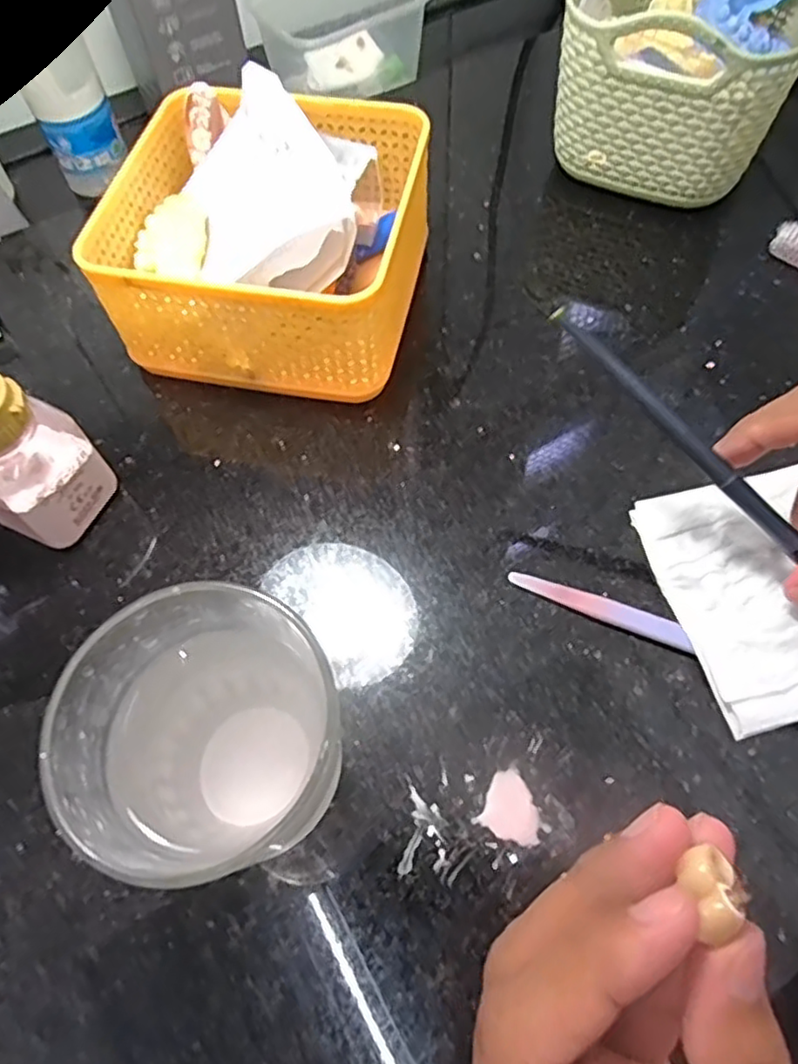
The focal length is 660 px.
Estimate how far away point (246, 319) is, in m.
0.27
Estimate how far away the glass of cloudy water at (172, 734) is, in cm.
19.5
